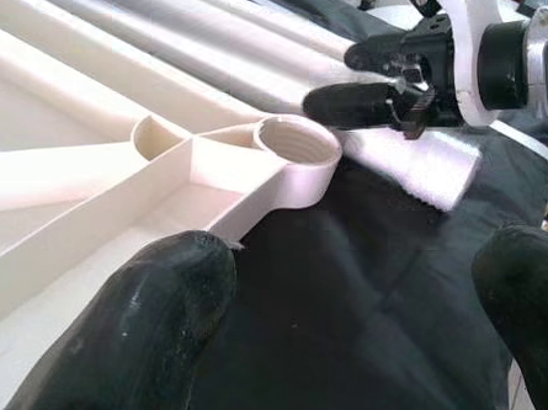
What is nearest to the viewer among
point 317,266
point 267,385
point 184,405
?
point 184,405

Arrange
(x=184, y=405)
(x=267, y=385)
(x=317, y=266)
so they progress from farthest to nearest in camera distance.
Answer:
(x=317, y=266) > (x=267, y=385) > (x=184, y=405)

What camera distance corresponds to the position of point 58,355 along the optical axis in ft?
0.202

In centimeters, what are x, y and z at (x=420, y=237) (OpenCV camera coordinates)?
(10.1, 2.2, 33.9)

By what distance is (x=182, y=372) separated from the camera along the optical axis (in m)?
0.075

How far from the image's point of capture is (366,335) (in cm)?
26.5

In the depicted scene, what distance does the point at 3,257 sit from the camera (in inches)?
8.17

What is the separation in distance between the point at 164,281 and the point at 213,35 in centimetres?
38.0

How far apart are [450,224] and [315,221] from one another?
0.107m

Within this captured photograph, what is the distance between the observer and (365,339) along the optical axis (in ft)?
0.865

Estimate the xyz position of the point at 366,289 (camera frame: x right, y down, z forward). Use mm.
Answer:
(54, 50, 290)

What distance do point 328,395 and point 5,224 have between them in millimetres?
177

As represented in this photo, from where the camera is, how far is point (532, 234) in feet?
0.278

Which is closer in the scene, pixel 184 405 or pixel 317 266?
pixel 184 405

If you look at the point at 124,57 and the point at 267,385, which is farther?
the point at 124,57

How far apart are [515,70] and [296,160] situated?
14.5 cm

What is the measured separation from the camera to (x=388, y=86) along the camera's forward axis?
30.8 cm

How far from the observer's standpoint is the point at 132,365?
0.061 metres

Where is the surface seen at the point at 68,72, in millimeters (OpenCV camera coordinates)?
(-128, -83, 328)

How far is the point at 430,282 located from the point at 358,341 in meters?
0.073

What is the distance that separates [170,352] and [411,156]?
29.5 centimetres

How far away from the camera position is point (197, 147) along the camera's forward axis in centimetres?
29.6

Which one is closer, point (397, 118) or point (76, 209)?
point (76, 209)
